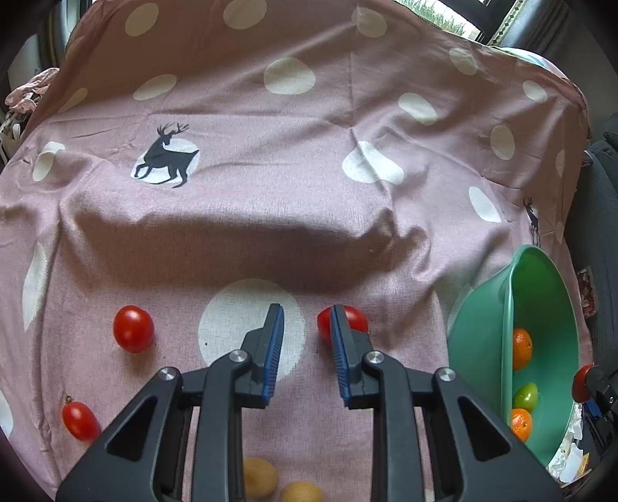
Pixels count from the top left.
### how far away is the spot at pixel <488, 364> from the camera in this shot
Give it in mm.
~93 mm

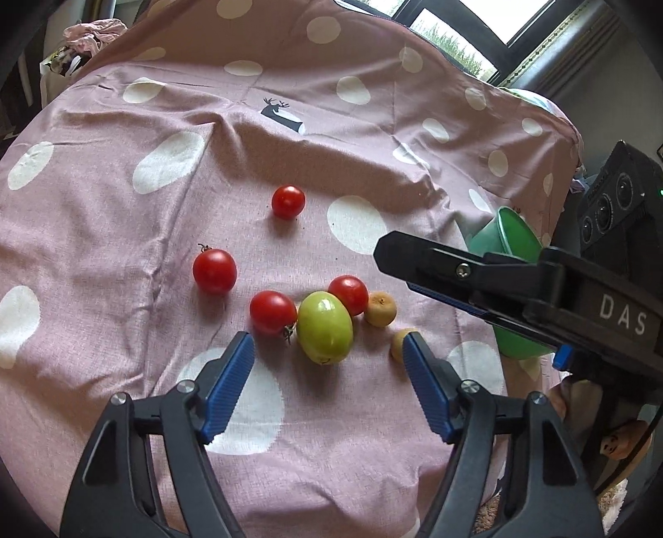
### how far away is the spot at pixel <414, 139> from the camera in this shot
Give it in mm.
~379 mm

